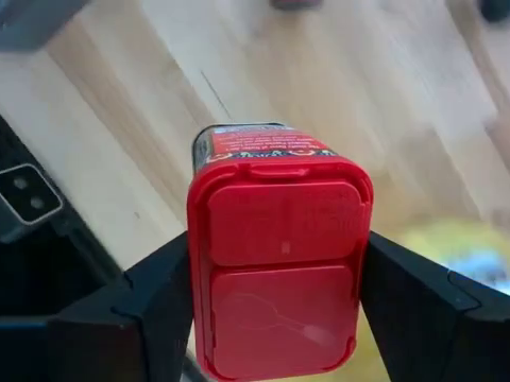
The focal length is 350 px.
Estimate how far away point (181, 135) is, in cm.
26.9
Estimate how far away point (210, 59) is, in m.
0.254
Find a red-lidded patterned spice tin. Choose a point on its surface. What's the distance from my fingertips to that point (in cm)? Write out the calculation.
Where the fingertips would meet: pixel (283, 246), depth ≈ 10.9 cm
Red-lidded patterned spice tin: pixel (278, 277), depth ≈ 8.7 cm
Ahead = object depth - fingertip depth = 8.7 - 10.9 = -2.2 cm
Right of the fingertips ≈ -0.3 cm
Down from the fingertips ≈ 0.4 cm
Total distance = √(ahead² + right² + down²) = √((-2.2)² + (-0.3)² + 0.4²) = 2.3 cm
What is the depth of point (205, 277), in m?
0.086
